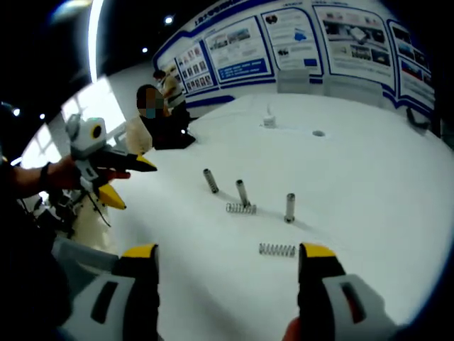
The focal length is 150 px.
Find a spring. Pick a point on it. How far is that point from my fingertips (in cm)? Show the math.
Where the fingertips would meet: pixel (233, 244), depth ≈ 12.5 cm
Spring: pixel (230, 207), depth ≈ 27.0 cm
Ahead = object depth − fingertip depth = 27.0 − 12.5 = 14.5 cm
Right of the fingertips ≈ -0.1 cm
Down from the fingertips ≈ -0.4 cm
Total distance = √(ahead² + right² + down²) = √(14.5² + (-0.1)² + (-0.4)²) = 14.5 cm
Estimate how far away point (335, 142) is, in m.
0.330
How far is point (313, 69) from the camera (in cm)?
131.4
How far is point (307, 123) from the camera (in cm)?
44.6
